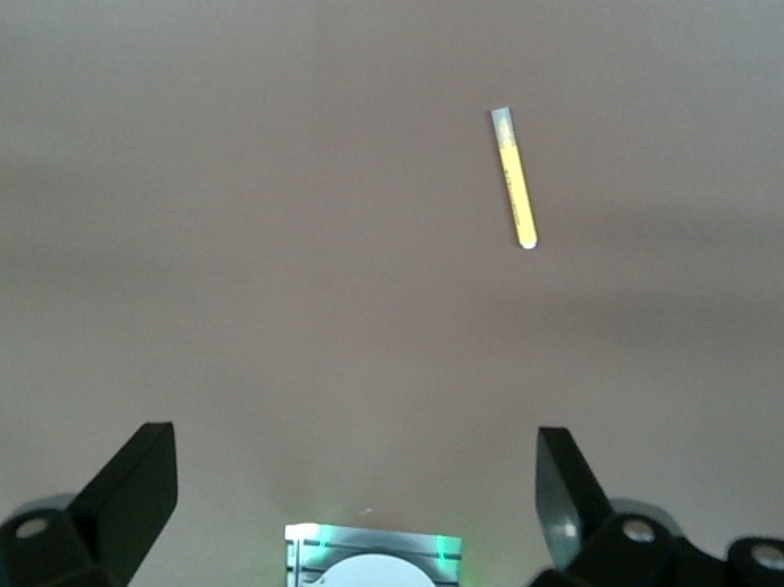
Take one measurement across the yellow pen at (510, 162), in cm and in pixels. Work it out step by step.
Real size ≈ 13.4 cm
Edge pixels: (499, 108), (530, 249)
Size in the image = sqrt((530 - 499)^2 + (249 - 108)^2) = 144 px
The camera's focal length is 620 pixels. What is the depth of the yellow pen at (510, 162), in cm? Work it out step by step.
Distance from the camera = focal length * real size / size in the image = 620 * 13.4 / 144 = 57.7 cm
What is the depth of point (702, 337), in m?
0.595
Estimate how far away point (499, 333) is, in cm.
60.2
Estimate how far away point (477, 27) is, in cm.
52.8
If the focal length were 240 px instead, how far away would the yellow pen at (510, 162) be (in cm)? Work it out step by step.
Distance from the camera = focal length * real size / size in the image = 240 * 13.4 / 144 = 22.3 cm
